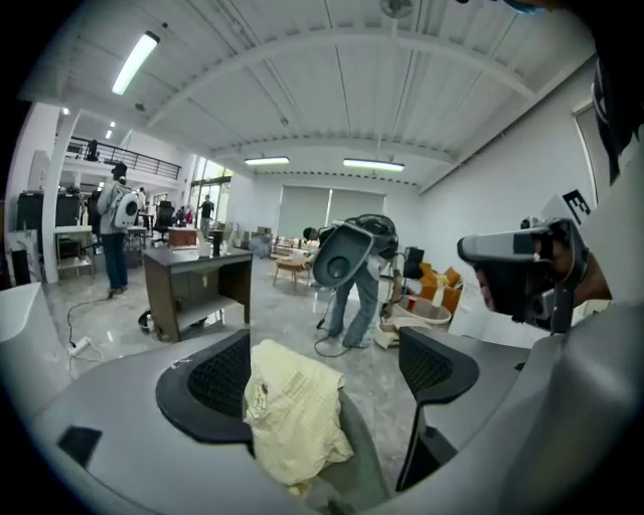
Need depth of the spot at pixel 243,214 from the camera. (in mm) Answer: Around 4695 mm.
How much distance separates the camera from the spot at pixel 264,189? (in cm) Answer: 448.2 cm from the camera.
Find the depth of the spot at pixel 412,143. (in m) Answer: It's about 2.082 m away.
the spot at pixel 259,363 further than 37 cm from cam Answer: No.
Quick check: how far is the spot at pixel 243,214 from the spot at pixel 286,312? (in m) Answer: About 4.309 m apart.
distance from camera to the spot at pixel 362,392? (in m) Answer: Estimated at 0.824 m.
